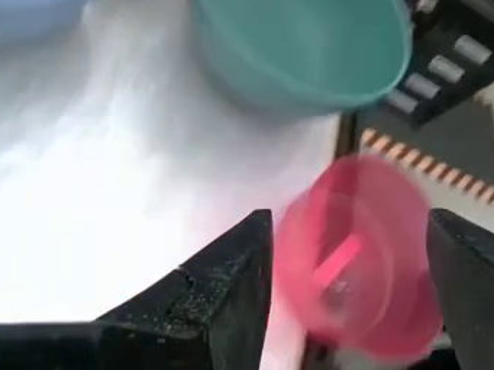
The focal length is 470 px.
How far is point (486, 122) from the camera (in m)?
1.902
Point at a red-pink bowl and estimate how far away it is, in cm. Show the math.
Position in the image: (357, 269)
Opposite edges: (341, 159), (364, 353)
Apparent size = sqrt((364 - 341)**2 + (353 - 159)**2) = 195 px
Actual size ~ 12.2 cm
Depth = focal length * actual size / apparent size = 470 * 12.2 / 195 = 29.4 cm
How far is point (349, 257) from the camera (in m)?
0.316
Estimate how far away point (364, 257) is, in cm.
32.2
